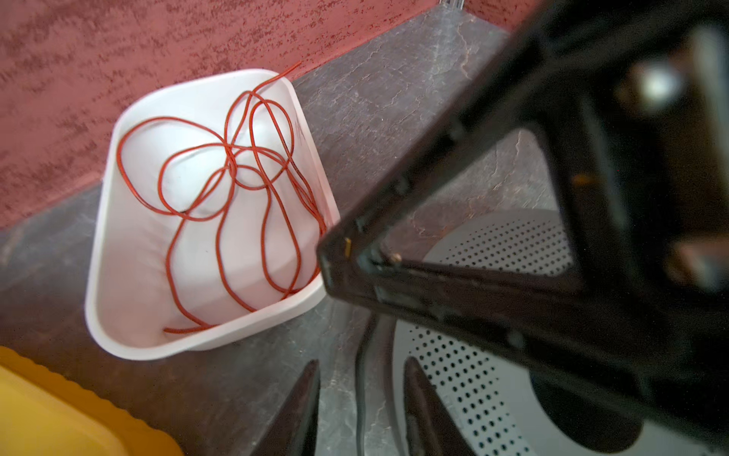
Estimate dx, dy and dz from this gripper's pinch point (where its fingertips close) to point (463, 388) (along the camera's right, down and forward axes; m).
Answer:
(0.053, 0.027, 0.038)

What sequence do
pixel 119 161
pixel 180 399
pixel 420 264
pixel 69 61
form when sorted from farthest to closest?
pixel 69 61, pixel 119 161, pixel 180 399, pixel 420 264

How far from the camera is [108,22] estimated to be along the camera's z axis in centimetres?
23.8

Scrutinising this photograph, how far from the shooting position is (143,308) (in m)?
0.18

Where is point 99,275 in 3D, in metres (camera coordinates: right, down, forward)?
(-0.169, 0.030, 0.166)

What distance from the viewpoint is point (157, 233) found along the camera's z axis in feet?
0.75

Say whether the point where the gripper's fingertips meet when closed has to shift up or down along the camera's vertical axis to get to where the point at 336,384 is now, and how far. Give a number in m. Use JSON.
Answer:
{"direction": "down", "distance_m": 0.059}

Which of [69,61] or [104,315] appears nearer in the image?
[104,315]

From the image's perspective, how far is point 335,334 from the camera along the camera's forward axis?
208 mm

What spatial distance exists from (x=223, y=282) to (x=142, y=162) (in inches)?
5.16

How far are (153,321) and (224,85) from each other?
218mm

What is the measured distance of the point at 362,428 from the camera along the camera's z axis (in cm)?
17.8

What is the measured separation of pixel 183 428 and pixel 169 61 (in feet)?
1.09

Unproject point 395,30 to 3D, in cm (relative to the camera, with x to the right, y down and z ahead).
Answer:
(5.6, -30.7, 43.0)

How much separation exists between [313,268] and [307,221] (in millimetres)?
46

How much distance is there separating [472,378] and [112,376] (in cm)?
25.7

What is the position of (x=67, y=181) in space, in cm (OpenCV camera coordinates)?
(-33.5, -4.7, 29.1)

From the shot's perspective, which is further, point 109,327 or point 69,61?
point 69,61

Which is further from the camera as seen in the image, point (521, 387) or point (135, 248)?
point (135, 248)

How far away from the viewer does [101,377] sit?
19.5 centimetres

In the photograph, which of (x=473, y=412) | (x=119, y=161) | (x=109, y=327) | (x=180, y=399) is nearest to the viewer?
(x=473, y=412)

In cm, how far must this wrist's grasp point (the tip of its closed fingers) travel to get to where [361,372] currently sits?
11.4

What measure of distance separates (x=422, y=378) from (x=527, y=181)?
0.28 m

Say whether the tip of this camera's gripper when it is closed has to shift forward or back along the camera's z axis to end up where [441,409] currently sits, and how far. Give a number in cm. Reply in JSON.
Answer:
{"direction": "back", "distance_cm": 2.5}

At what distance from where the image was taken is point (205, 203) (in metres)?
0.26

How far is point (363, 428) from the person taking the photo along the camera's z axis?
0.586 ft

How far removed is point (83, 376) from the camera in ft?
0.64
